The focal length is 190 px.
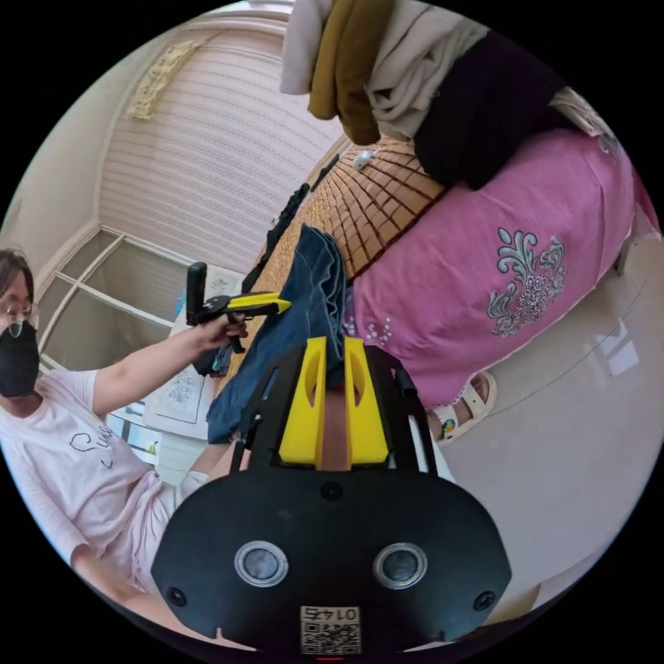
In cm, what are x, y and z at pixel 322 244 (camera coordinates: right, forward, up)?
(-2.0, 36.3, 19.1)

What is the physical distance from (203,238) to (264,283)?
6.756 ft

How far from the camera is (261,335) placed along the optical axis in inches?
24.66

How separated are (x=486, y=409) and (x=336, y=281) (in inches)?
30.34

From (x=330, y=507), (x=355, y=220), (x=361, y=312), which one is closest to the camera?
(x=330, y=507)

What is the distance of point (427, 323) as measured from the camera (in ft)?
0.76

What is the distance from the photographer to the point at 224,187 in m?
1.69

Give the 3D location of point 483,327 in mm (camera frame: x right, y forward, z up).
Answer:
(222, 233, 17)

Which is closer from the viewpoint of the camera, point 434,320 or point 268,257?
point 434,320

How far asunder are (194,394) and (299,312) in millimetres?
2210

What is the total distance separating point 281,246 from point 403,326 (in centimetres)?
110.7

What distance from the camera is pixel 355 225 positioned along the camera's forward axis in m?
0.38

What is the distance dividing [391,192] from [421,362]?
12.37 inches

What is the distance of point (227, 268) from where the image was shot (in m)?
2.82

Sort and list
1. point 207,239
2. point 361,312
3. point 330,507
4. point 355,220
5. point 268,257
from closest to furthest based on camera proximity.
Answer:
point 330,507, point 361,312, point 355,220, point 268,257, point 207,239

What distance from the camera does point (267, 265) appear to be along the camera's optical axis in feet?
4.48

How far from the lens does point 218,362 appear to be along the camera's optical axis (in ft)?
4.82

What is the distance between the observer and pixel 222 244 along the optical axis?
238.9 centimetres

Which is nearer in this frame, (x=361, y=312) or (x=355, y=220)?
(x=361, y=312)

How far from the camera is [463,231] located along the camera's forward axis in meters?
0.18

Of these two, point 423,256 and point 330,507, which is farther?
point 423,256

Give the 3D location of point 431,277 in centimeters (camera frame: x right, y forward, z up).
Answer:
(12.1, 21.1, 7.5)

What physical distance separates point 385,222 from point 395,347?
0.696 feet
